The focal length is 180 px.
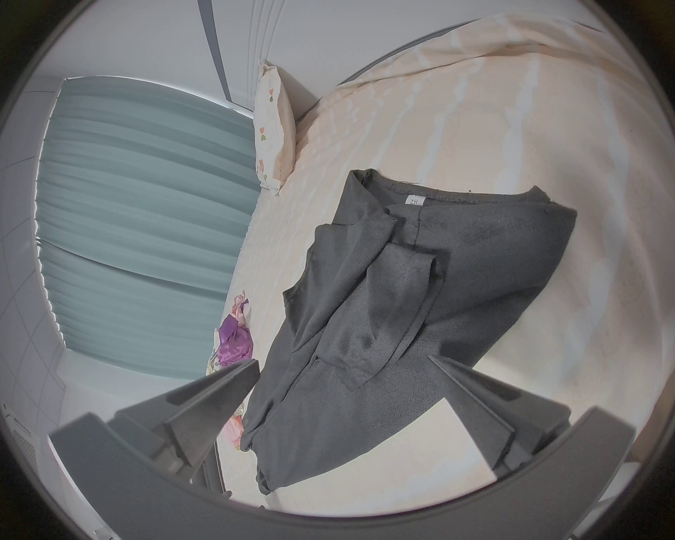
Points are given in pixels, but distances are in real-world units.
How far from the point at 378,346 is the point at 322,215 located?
223mm

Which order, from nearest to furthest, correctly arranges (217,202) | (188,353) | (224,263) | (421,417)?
1. (421,417)
2. (217,202)
3. (224,263)
4. (188,353)

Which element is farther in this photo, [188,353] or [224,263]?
[188,353]

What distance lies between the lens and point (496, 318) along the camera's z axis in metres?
0.073

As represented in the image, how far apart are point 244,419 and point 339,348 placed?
1.473ft

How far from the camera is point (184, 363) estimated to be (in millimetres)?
1722

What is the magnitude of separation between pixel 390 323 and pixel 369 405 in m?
0.068

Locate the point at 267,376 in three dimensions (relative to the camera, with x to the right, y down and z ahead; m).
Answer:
(-0.126, 0.194, 0.293)

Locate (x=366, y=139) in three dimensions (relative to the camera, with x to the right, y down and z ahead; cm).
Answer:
(4.7, -20.3, 24.2)

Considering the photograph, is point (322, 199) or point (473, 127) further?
point (322, 199)

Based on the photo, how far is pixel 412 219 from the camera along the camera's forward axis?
135mm

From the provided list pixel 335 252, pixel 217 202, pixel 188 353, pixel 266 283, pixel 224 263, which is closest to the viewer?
pixel 335 252

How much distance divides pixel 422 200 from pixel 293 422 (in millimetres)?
304

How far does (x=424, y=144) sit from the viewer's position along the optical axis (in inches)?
5.95

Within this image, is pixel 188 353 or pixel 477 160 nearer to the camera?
pixel 477 160

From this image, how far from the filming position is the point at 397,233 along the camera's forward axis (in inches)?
5.45

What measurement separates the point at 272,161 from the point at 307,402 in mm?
616

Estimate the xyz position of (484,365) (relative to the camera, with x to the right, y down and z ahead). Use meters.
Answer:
(0.083, 0.053, 0.076)

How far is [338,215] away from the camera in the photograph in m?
0.226

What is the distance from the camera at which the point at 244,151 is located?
120.3cm

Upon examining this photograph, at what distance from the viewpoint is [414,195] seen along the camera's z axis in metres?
0.151

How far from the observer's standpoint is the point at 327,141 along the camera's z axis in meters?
0.371

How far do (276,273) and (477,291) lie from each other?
1.264 ft
